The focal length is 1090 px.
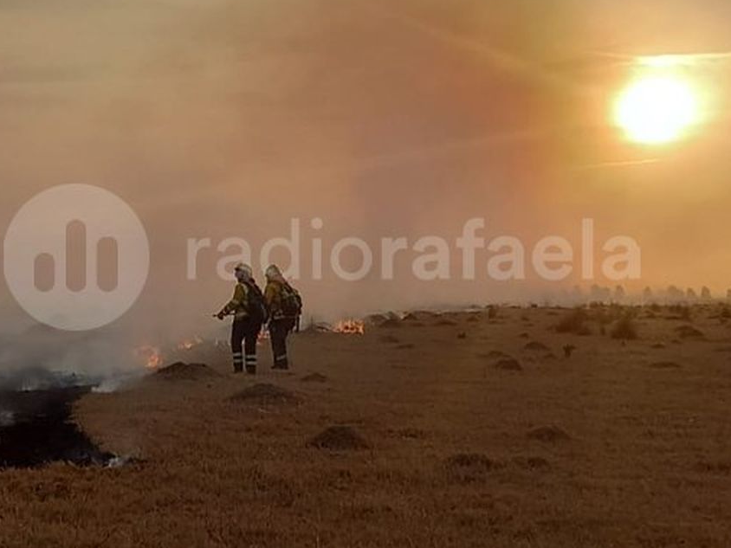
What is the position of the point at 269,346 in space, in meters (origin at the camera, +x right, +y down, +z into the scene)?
(-4.16, 3.16, 47.08)

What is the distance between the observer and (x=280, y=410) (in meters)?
25.8

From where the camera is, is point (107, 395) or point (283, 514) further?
point (107, 395)

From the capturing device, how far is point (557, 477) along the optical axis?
1889 centimetres

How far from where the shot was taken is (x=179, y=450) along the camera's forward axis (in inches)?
808

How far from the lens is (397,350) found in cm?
4471

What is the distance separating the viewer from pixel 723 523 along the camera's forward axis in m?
15.9

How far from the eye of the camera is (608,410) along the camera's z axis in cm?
2698

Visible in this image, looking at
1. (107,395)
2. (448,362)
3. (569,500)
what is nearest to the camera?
(569,500)

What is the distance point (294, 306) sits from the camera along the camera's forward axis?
36642 mm

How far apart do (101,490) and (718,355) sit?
99.6ft

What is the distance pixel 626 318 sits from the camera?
5948 cm

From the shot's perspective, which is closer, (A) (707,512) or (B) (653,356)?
(A) (707,512)

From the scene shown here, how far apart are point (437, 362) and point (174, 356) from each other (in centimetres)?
1209

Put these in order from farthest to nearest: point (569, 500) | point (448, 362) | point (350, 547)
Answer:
point (448, 362) → point (569, 500) → point (350, 547)

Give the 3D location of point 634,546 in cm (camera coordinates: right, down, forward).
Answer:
(356, 362, 1463)

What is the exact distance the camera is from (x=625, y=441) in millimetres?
22683

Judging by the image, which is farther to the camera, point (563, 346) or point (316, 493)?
point (563, 346)

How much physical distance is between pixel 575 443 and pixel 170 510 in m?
9.47

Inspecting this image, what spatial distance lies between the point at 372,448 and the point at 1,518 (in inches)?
319

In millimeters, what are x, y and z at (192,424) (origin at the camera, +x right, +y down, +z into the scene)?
(-3791, 3307, 23763)

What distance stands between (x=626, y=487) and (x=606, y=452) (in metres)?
3.18

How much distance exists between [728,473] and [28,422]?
15.6m
